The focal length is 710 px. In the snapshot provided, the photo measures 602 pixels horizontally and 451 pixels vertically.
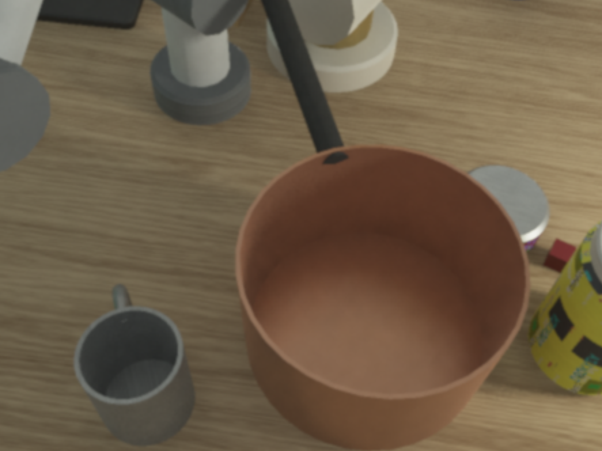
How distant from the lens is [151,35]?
29.91 inches

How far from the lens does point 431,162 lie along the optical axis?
53.2 centimetres

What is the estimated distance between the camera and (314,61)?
0.697 meters

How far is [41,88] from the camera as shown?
45.1 cm

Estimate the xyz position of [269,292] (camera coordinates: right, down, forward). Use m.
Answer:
(-0.025, 0.055, 0.587)

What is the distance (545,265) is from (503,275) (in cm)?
11.2

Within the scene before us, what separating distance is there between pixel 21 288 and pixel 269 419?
0.229 meters

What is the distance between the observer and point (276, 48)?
0.712 meters

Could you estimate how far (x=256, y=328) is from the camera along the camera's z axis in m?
0.448

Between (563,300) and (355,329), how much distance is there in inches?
6.45

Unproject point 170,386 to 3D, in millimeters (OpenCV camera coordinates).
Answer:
(-83, 103, 462)

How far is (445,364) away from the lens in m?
0.555

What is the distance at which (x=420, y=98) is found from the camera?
2.373ft

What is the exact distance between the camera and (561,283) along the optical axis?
502 millimetres

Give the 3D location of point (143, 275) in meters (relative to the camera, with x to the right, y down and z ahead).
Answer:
(-0.130, 0.041, 0.598)
